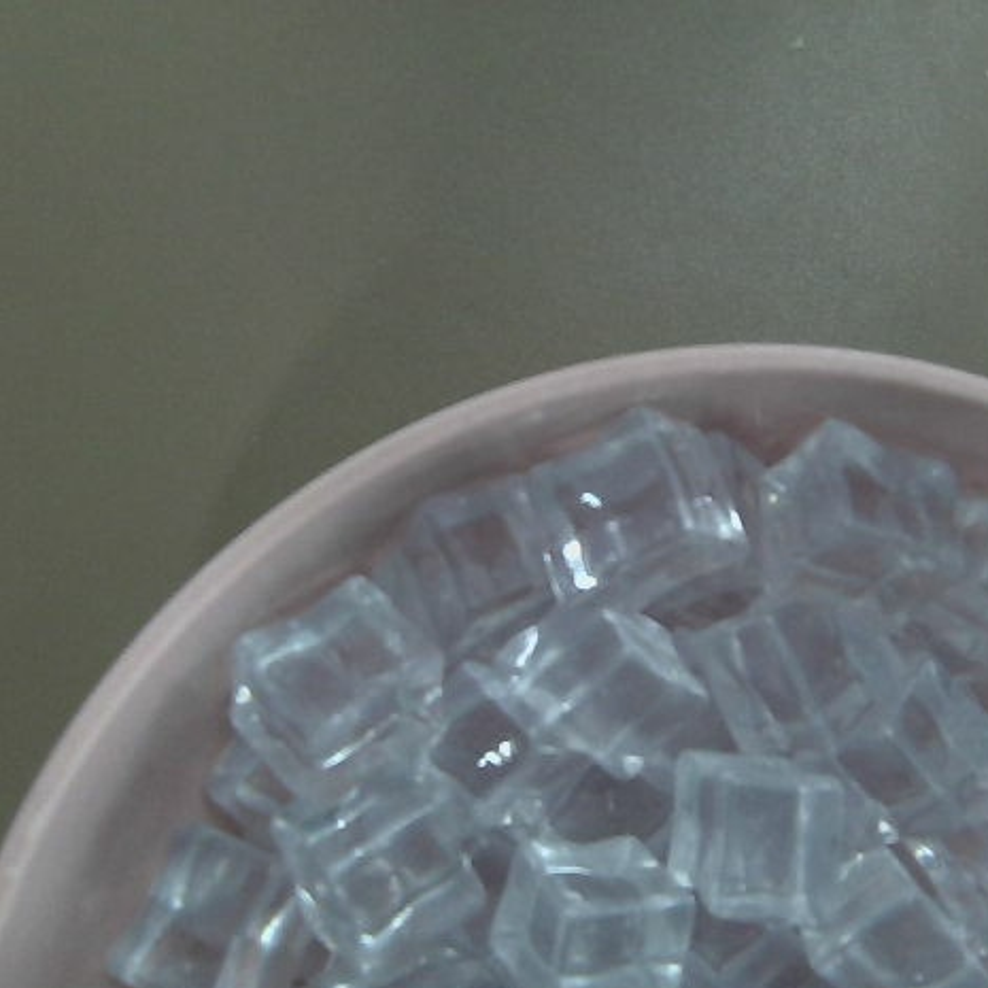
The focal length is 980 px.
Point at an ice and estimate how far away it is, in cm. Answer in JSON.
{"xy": [328, 674], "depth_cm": 16.1}
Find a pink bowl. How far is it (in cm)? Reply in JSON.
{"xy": [120, 780], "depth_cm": 15.9}
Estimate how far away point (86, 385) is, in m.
0.21
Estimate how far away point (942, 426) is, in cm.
18.1
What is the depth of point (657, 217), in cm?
22.5
